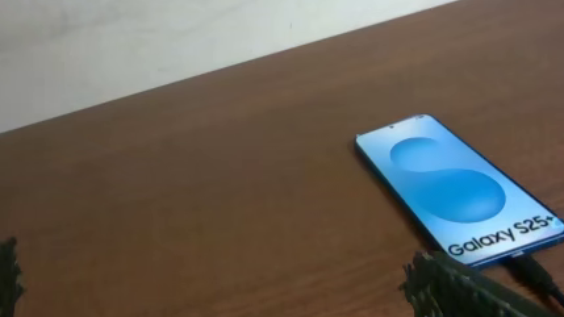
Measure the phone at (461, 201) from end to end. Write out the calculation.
True size ≈ 15.5 cm
Edge pixels: (372, 131), (525, 252)
Size in the image = √((525 − 372)² + (252 − 131)²) = 195 px
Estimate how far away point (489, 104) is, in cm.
39.3
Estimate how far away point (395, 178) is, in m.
0.34
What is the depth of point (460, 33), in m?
0.53
